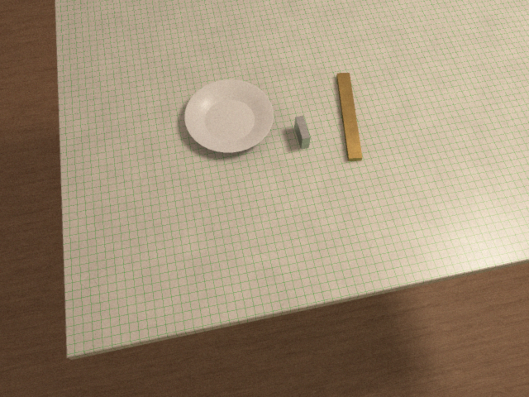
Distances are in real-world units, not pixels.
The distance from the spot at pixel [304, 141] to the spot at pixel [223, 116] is 20.0 centimetres.
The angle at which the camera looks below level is 64°.
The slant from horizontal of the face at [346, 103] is 0°.
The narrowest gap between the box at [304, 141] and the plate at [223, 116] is 4.8 centimetres.
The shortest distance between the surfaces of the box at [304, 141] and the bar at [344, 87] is 8.3 centimetres.
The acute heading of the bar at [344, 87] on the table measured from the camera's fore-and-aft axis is 4°.
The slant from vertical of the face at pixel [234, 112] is 90°.
